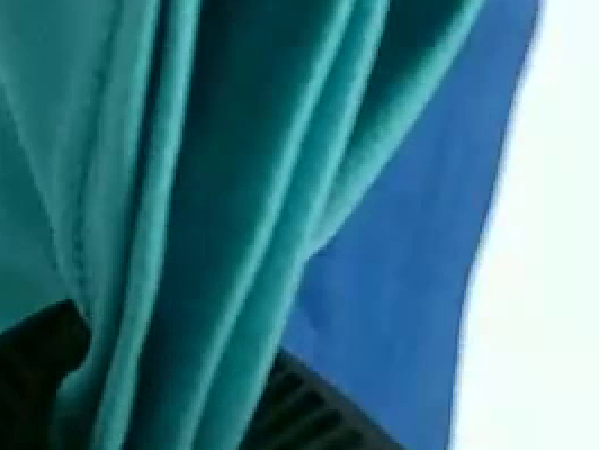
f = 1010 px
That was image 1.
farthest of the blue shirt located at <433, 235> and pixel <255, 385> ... The blue shirt located at <433, 235>.
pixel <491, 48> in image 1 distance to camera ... 29.0 centimeters.
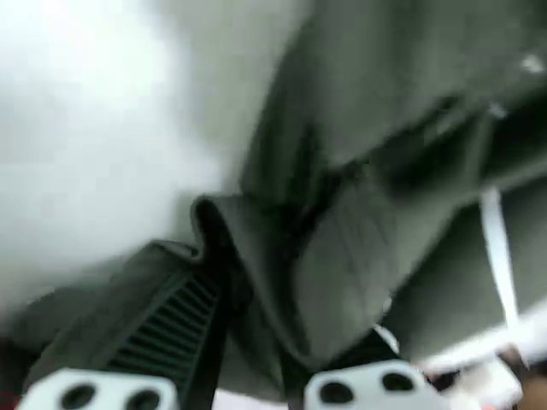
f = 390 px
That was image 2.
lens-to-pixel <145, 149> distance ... 9.6 centimeters.
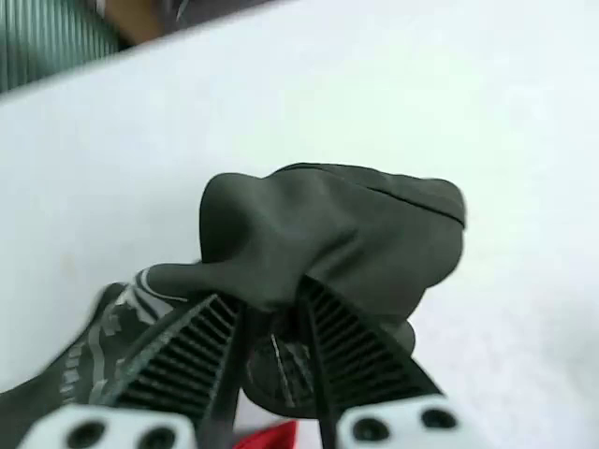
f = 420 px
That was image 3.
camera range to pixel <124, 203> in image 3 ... 35.5 centimeters.
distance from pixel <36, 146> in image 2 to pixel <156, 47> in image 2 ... 3.7 centimeters.
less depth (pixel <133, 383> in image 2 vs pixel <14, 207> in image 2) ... Pixel <133, 383> in image 2.
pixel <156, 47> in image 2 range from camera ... 8.1 centimeters.
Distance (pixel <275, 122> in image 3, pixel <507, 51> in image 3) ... 18.5 centimeters.
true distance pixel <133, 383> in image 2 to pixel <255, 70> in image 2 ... 7.0 centimeters.
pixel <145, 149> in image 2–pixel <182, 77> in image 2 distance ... 2.1 centimeters.
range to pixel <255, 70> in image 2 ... 8.9 centimeters.
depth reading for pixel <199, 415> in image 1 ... 10.8 centimeters.
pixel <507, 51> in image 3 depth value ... 32.0 centimeters.
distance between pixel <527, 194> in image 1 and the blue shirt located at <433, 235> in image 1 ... 4.0 centimeters.
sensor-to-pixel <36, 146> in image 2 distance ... 8.9 centimeters.
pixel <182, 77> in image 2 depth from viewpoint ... 8.6 centimeters.
